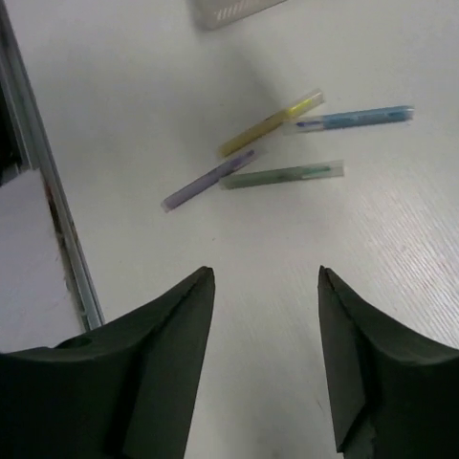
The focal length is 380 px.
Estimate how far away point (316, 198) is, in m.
0.341
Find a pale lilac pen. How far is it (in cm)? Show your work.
Location: (241, 160)
Opposite edges: (162, 207), (254, 152)
Size in pixels = √((254 − 162)² + (207 − 152)²) = 107 px
True size ≈ 10.8 cm
Depth = focal length × true size ÷ size in pixels = 380 × 10.8 ÷ 107 = 38.4 cm
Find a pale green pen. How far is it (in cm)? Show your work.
Location: (324, 169)
Opposite edges: (221, 182), (343, 168)
Size in pixels = √((343 − 221)² + (182 − 168)²) = 123 px
True size ≈ 11.7 cm
Depth = focal length × true size ÷ size in pixels = 380 × 11.7 ÷ 123 = 36.1 cm
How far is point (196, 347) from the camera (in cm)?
12.5
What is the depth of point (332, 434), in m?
0.289
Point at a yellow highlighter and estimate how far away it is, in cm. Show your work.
Location: (314, 99)
Opposite edges: (219, 152), (322, 94)
Size in pixels = √((322 − 219)² + (152 − 94)²) = 118 px
True size ≈ 11.5 cm
Depth = focal length × true size ÷ size in pixels = 380 × 11.5 ÷ 118 = 37.0 cm
